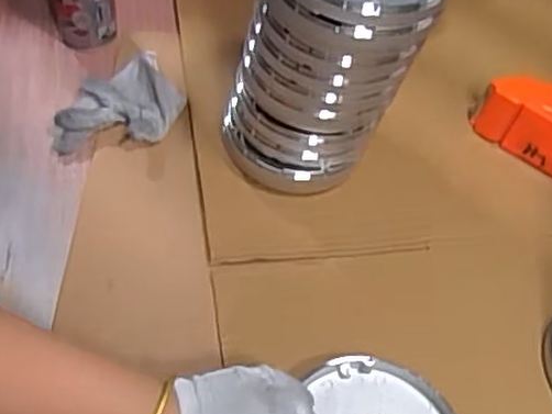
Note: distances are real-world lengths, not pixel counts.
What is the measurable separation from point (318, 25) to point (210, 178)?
0.21 metres

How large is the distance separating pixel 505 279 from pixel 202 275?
26.3 centimetres

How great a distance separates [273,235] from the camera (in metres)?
0.66

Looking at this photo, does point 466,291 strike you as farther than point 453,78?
No

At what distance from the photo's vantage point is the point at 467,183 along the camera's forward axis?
2.311 ft

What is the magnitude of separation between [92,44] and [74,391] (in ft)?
1.46

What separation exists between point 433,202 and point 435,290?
89mm

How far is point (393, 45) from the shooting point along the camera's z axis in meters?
0.53

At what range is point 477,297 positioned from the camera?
0.64 m

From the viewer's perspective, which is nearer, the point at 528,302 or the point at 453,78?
the point at 528,302

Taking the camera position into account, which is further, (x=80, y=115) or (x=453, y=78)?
(x=453, y=78)

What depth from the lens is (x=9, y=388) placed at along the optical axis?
1.317 feet

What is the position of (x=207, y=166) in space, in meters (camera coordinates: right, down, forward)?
(-0.066, -0.039, 0.693)

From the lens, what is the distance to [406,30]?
52.1cm

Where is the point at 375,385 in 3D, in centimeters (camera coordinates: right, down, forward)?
(7.5, 13.6, 56.1)

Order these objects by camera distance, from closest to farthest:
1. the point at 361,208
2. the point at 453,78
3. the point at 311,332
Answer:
the point at 311,332 → the point at 361,208 → the point at 453,78

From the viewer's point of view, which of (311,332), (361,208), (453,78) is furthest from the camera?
(453,78)

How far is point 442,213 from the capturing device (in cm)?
68.2

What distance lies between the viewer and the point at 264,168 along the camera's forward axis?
2.214 feet

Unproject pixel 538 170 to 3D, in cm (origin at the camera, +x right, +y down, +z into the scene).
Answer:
(25.4, -3.5, 72.6)

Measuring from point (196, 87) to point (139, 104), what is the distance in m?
0.07

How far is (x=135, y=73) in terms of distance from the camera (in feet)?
2.37

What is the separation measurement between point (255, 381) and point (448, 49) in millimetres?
461
